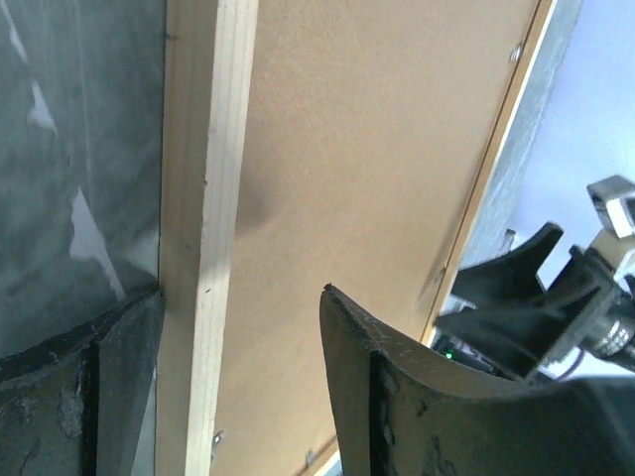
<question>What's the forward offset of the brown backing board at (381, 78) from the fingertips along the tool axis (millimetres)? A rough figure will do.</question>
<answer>105</answer>
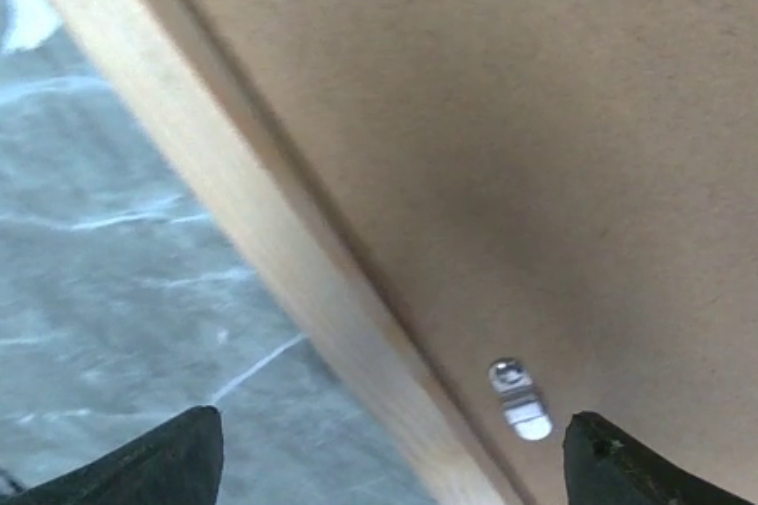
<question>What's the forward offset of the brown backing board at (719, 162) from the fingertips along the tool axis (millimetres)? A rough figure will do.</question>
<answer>24</answer>
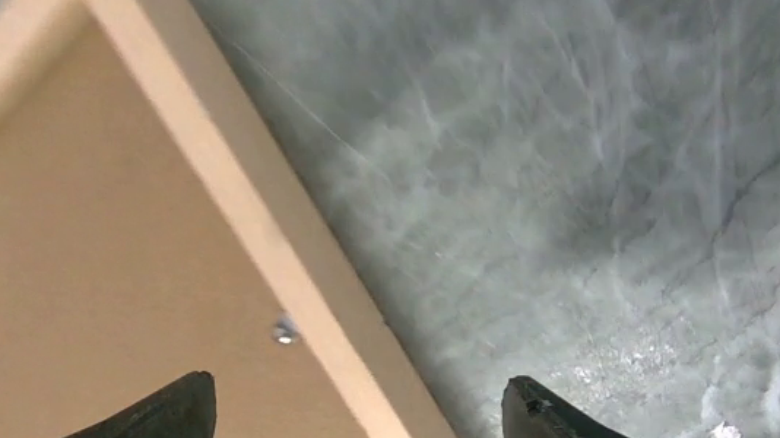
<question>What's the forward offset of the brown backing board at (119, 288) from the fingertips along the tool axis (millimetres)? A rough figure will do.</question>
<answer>70</answer>
